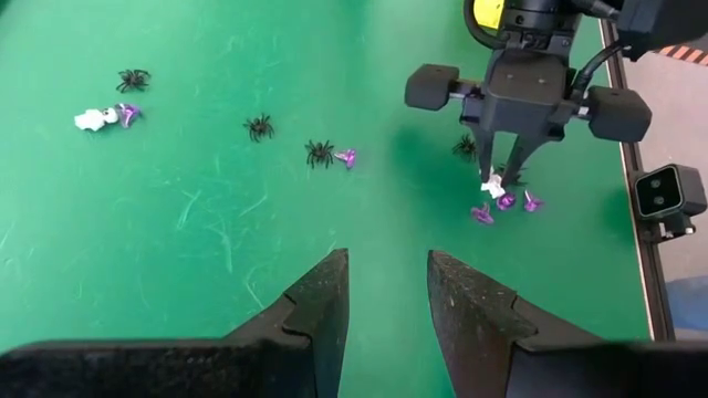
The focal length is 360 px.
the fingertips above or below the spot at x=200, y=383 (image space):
above
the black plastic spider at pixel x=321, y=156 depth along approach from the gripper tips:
25.7 cm
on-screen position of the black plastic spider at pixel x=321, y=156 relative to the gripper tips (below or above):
above
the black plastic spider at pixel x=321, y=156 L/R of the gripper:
left
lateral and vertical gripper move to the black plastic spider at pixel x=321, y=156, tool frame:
4.7 cm to the left and 2.4 cm down
